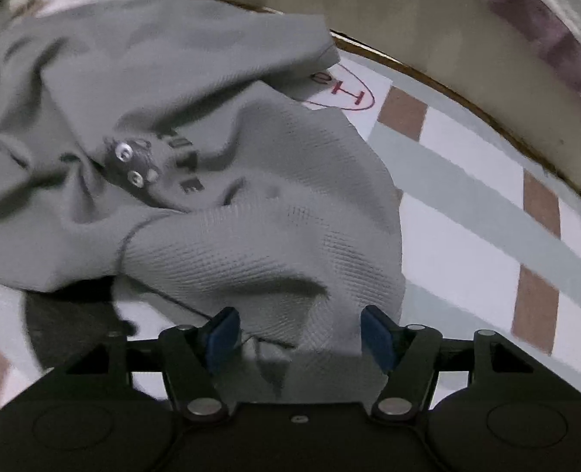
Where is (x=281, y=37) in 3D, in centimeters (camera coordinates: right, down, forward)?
(-0.9, -17.0, 23.8)

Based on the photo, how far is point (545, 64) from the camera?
21.7 cm

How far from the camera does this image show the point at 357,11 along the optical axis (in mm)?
293

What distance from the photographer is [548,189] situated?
291mm

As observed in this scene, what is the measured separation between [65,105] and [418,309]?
31.1 cm

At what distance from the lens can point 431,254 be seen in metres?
0.234

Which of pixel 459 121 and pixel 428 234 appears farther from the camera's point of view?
pixel 459 121

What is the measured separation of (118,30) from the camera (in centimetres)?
22.3

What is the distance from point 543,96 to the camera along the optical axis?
0.249 meters

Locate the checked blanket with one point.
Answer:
[467,218]

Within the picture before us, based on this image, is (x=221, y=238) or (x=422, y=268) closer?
(x=221, y=238)

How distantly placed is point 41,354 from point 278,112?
0.228 metres

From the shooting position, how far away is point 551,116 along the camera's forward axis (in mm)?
260

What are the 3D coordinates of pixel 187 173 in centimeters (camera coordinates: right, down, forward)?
(-6.1, -3.7, 18.1)

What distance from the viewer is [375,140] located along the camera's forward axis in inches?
10.61

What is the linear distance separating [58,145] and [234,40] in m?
0.167

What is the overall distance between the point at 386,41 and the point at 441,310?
0.297 meters

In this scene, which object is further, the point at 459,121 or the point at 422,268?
the point at 459,121
